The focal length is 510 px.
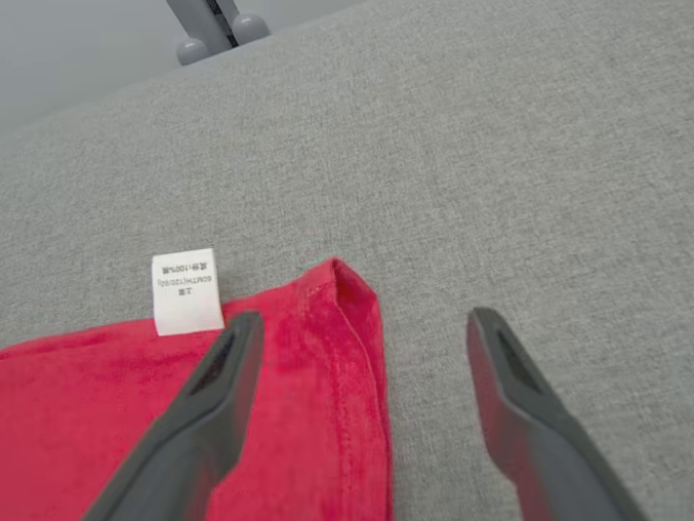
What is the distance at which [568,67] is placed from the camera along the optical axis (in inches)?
8.86

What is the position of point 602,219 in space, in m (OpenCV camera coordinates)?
(0.091, -0.014, 0.178)

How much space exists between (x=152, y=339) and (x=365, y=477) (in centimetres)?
9.6

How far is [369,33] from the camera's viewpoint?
288mm

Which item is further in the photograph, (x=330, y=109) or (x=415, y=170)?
(x=330, y=109)

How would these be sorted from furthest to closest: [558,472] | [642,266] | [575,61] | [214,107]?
1. [214,107]
2. [575,61]
3. [642,266]
4. [558,472]

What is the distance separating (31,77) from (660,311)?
2.232 feet

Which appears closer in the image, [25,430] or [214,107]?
[25,430]

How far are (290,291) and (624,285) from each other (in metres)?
0.11

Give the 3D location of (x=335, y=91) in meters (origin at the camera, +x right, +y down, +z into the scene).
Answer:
(-0.006, -0.085, 0.260)

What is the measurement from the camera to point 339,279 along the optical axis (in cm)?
17.5

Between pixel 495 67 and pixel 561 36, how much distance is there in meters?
0.04

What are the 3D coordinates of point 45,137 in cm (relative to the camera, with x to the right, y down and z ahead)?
(-19.5, -7.9, 33.2)

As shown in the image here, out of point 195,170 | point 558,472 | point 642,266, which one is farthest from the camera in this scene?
point 195,170

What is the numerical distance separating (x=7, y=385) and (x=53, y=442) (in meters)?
0.04

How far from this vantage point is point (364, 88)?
0.833 feet

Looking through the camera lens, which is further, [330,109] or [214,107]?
[214,107]

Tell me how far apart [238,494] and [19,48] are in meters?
0.61

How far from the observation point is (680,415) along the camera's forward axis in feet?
0.46

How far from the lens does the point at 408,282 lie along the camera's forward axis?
0.18m

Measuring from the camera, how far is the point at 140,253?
0.23 metres

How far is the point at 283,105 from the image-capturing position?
0.874 feet

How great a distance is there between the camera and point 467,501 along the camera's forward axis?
0.14 metres
